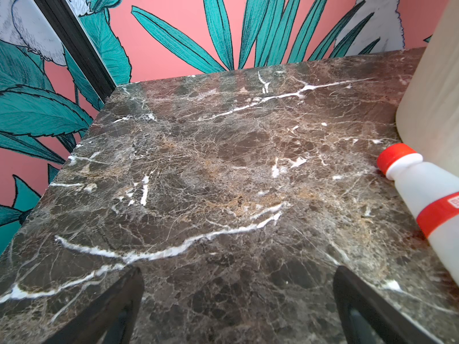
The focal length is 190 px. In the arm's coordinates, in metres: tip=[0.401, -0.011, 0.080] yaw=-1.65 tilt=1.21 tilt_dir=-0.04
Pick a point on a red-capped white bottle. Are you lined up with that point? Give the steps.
Red-capped white bottle: at (455, 238)
Where the gripper would land, going straight down: (247, 303)
Offset right in the image ≈ 0.138 m
Offset up in the image ≈ 0.024 m
Image right, in the arm's axes = (cos(yaw), sin(yaw)) = (cos(-1.65), sin(-1.65)) = (-0.079, -0.997)
Image up, in the arm's axes = (-sin(yaw), cos(yaw)) = (0.997, -0.079)
Move = offset right · image right + offset up · image up = 0.138 · (-0.079, -0.997) + 0.024 · (0.997, -0.079) = (0.013, -0.139) m
Goal = tip + move = (0.401, -0.011) + (0.013, -0.139) = (0.414, -0.150) m
Length of the move = √(0.013² + (-0.139)²) = 0.140 m
Lined up (within 0.02 m)? 0.140 ≥ 0.02, so no
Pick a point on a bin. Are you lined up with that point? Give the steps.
Bin: at (458, 103)
Where the gripper would land, going straight down: (247, 303)
Offset right in the image ≈ 0.180 m
Offset up in the image ≈ 0.112 m
Image right, in the arm's axes = (cos(yaw), sin(yaw)) = (cos(-1.65), sin(-1.65)) = (-0.079, -0.997)
Image up, in the arm's axes = (-sin(yaw), cos(yaw)) = (0.997, -0.079)
Move = offset right · image right + offset up · image up = 0.180 · (-0.079, -0.997) + 0.112 · (0.997, -0.079) = (0.097, -0.188) m
Goal = tip + move = (0.401, -0.011) + (0.097, -0.188) = (0.498, -0.199) m
Length of the move = √(0.097² + (-0.188)²) = 0.212 m
Lined up (within 0.02 m)? 0.212 ≥ 0.02, so no
